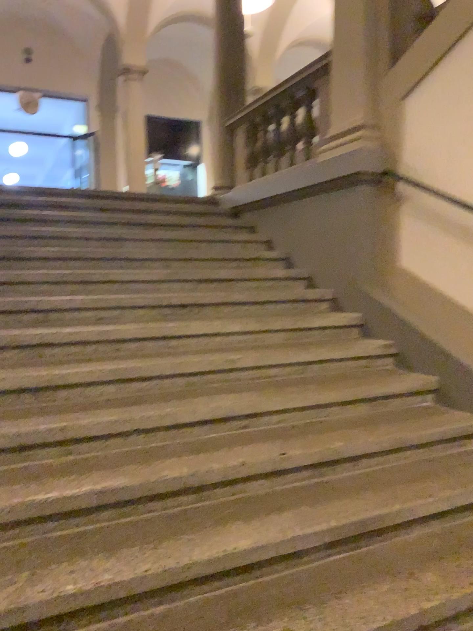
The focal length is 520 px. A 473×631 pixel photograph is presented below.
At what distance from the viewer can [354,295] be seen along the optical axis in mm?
3590

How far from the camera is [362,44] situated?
11.8ft

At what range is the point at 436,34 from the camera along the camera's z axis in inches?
120

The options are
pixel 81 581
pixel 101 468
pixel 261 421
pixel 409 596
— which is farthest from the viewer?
pixel 261 421

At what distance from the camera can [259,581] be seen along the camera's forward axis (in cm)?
178

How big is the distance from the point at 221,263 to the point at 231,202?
111cm

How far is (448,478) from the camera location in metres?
2.30

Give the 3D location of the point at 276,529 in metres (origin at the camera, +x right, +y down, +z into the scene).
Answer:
(0.14, 0.79, 1.87)

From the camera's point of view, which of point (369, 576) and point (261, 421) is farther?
point (261, 421)

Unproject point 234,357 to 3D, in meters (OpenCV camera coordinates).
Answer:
(-0.01, 0.27, 2.95)

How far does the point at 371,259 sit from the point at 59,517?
2.56 m

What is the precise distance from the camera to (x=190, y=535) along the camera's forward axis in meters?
1.82

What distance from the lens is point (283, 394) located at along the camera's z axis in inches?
106

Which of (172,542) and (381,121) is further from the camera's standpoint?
(381,121)

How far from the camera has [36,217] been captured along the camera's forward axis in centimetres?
434

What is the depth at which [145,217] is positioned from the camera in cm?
481

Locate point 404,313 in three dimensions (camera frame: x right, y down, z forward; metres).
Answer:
(1.07, 0.03, 3.34)

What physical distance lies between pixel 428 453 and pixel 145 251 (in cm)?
247

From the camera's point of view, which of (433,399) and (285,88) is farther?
(285,88)

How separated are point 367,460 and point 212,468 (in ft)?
2.58

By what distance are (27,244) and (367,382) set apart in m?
2.56

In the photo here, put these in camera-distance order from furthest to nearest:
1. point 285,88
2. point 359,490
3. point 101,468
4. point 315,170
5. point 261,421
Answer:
point 285,88, point 315,170, point 261,421, point 359,490, point 101,468

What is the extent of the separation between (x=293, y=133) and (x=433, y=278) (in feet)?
7.24
